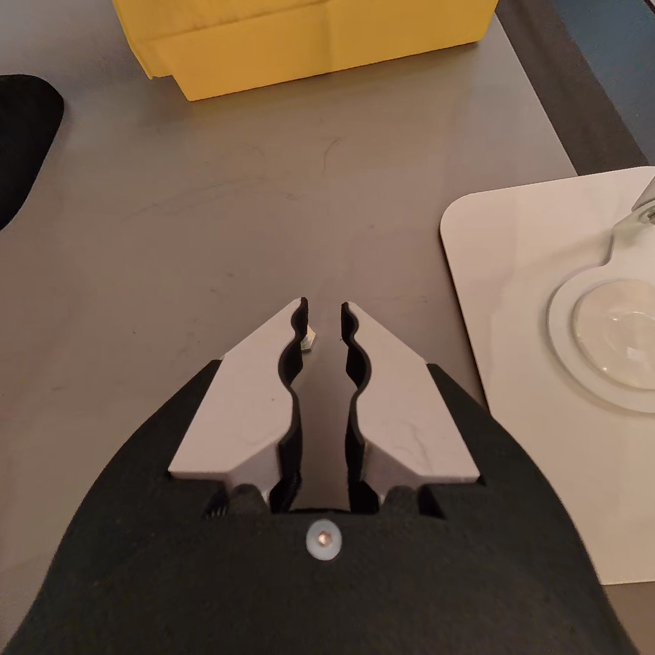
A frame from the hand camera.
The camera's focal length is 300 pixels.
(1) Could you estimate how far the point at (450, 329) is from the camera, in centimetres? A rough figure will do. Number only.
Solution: 19
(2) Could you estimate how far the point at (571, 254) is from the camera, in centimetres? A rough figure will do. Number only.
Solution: 19
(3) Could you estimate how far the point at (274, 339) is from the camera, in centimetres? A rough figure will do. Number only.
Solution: 10
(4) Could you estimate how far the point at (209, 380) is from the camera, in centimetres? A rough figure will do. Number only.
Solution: 9
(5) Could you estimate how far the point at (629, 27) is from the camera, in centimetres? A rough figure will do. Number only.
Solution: 26
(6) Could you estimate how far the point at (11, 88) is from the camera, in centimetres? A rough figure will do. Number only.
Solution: 28
